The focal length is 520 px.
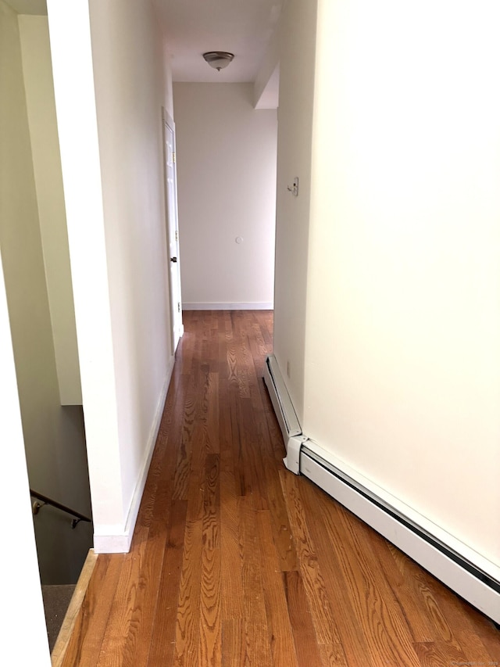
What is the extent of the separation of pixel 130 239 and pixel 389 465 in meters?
1.53

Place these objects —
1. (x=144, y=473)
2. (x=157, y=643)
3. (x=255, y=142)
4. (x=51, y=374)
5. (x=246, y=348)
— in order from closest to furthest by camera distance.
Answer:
(x=157, y=643) < (x=144, y=473) < (x=51, y=374) < (x=246, y=348) < (x=255, y=142)

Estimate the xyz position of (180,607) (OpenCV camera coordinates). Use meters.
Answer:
(-0.24, 0.96, 1.83)

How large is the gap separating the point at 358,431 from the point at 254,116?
14.9 ft

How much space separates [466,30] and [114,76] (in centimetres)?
131

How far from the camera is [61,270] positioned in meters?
3.10

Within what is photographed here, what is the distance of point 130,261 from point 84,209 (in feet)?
2.06

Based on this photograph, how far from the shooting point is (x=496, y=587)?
1731 mm

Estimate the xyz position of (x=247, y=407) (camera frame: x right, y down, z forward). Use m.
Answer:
(-0.02, 0.51, 3.59)

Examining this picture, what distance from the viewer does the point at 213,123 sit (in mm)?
5859

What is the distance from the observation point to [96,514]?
2.09 m

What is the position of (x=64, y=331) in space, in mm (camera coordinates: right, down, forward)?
(-1140, -14, 3199)

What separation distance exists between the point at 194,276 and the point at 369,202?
4.35m

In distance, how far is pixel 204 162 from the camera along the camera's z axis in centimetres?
596

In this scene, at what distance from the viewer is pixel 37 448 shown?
3.05 m

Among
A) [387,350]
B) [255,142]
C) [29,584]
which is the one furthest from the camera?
[255,142]

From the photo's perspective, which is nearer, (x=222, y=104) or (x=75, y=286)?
(x=75, y=286)

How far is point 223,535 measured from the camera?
2223 mm

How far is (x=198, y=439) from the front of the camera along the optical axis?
10.2ft

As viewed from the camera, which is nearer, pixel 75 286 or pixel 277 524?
pixel 75 286

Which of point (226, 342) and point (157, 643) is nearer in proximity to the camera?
point (157, 643)

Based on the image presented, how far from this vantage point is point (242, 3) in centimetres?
332

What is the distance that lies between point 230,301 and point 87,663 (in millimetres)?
5050
